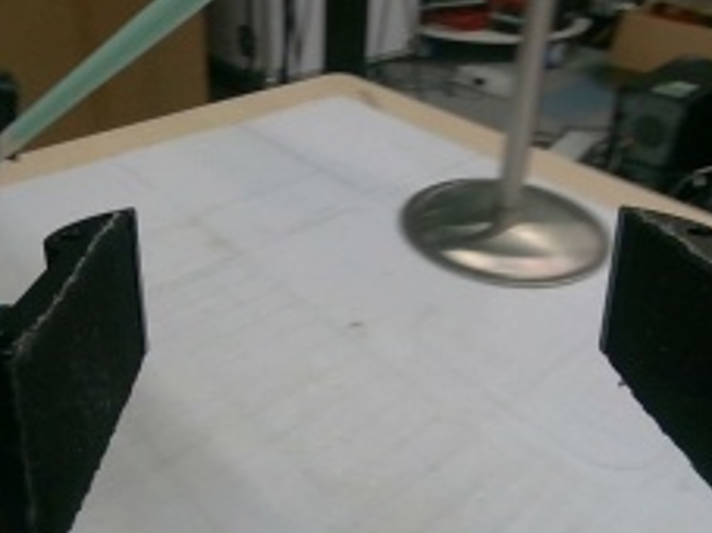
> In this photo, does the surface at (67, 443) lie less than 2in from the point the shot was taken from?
No
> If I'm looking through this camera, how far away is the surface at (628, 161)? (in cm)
174.3cm
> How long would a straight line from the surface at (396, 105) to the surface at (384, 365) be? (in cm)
45.2cm
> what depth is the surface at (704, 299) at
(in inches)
3.3in
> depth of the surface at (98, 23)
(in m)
1.749m
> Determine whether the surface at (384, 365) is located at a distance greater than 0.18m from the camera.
Yes
